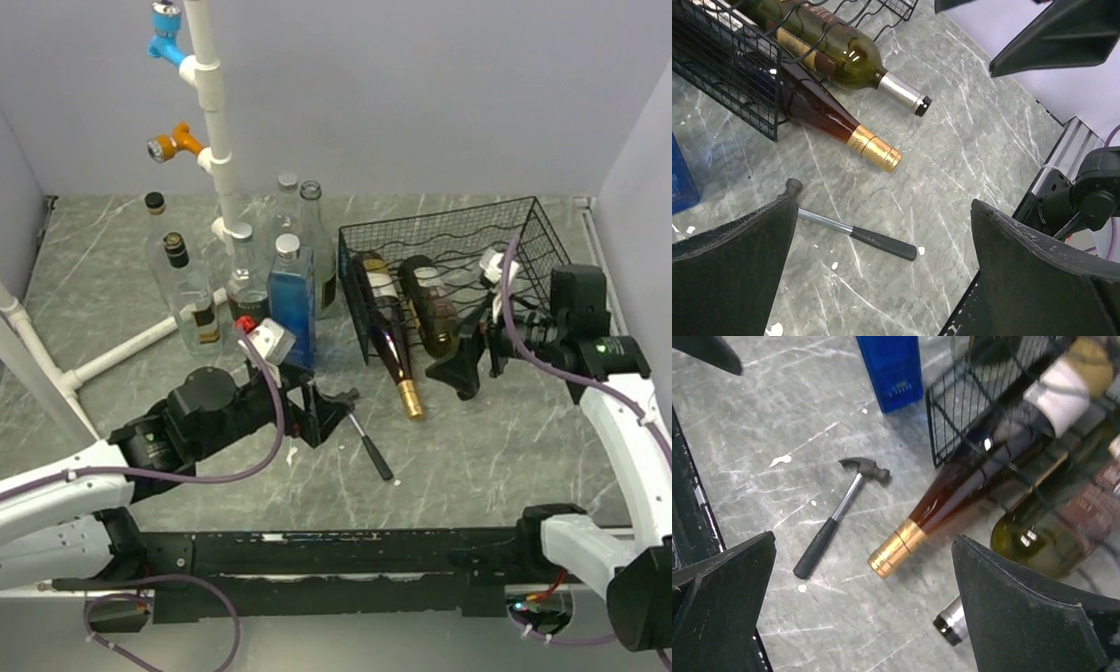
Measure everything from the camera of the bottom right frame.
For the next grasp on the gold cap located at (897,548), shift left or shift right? right
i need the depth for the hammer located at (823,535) 14.4 in
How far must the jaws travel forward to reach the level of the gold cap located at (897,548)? 3.1 in
